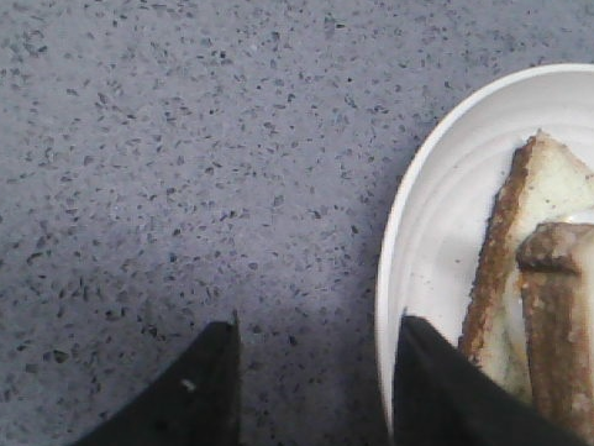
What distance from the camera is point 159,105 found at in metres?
0.184

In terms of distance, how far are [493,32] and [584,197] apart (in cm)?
8.0

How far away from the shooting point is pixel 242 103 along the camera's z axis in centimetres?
19.2

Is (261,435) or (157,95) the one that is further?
(157,95)

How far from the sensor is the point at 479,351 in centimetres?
17.2

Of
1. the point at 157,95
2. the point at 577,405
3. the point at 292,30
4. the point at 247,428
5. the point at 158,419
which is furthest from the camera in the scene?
the point at 292,30

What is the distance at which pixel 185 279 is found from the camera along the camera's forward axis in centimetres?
17.0

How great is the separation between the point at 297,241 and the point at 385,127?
54 millimetres

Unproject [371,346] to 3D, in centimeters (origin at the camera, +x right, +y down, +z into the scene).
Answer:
(2.2, 3.7, 18.0)

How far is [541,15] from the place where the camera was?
0.248m

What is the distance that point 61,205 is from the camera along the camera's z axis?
166 mm

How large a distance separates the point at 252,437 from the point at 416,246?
7.5cm

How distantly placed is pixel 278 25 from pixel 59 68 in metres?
0.072

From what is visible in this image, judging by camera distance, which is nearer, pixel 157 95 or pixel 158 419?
pixel 158 419

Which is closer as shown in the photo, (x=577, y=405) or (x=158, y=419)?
(x=158, y=419)

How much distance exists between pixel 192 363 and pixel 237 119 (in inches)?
4.29

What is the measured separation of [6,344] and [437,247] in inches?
4.95

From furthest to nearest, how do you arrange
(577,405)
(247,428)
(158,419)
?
(247,428)
(577,405)
(158,419)

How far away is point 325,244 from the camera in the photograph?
18.6 cm

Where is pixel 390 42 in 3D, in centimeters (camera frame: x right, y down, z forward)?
(3.4, -6.5, 21.9)

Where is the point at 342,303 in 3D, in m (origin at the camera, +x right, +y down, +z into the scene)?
(0.014, 0.024, 0.181)

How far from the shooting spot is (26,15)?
0.591 feet

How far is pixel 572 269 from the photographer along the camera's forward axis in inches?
5.51
